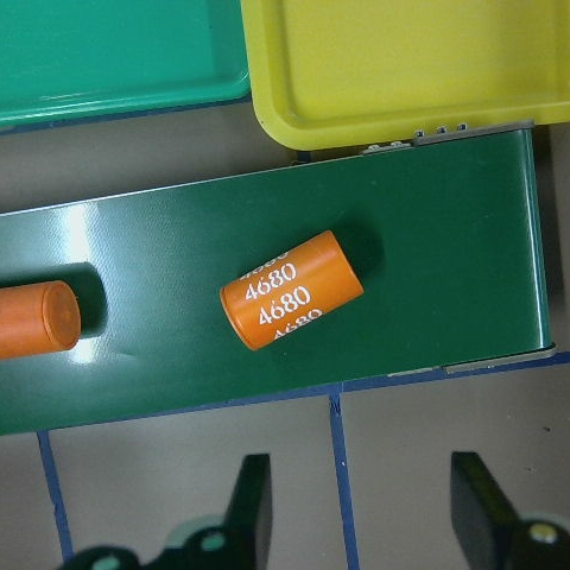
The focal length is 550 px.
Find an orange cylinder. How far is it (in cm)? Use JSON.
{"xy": [308, 282], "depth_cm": 33.9}
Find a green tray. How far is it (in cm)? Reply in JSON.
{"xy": [434, 222], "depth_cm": 36.9}
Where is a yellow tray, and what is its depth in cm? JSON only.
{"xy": [349, 71], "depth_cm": 41.7}
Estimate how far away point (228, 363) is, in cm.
38.2
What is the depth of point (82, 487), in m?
0.47
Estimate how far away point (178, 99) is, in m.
0.40
